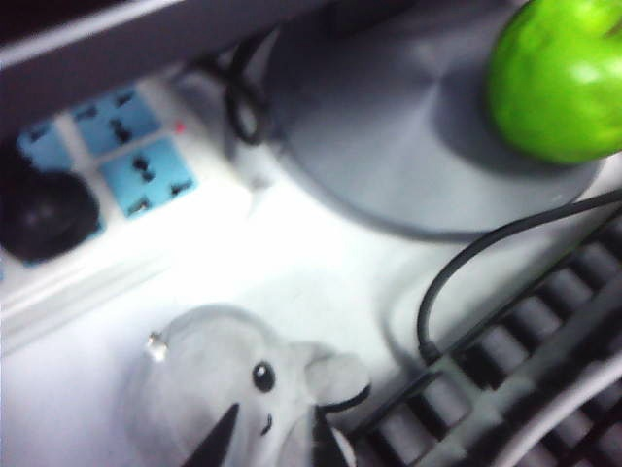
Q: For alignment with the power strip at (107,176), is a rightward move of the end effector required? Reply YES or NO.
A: NO
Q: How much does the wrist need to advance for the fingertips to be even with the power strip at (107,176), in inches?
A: 4.7 in
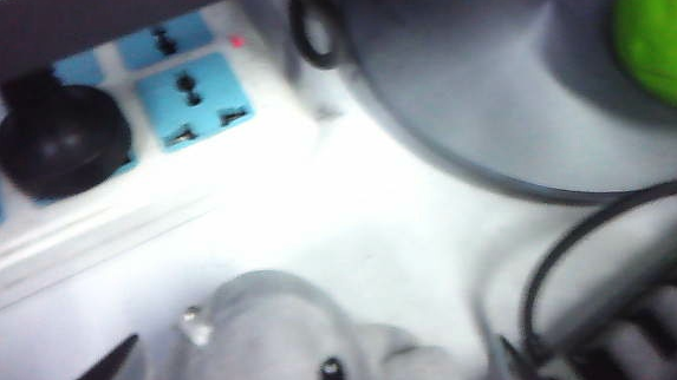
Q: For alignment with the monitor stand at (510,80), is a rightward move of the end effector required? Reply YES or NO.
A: YES
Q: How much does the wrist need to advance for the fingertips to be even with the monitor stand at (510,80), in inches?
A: 5.8 in
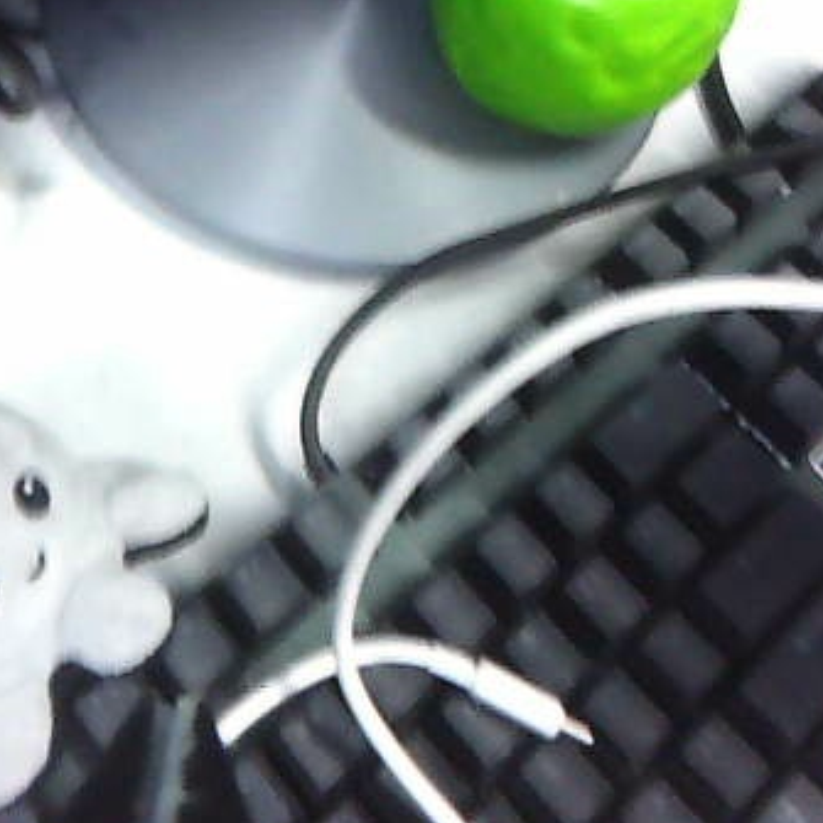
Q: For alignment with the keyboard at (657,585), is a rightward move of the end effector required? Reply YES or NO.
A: YES
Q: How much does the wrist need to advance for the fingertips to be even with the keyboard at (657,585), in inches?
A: 4.7 in
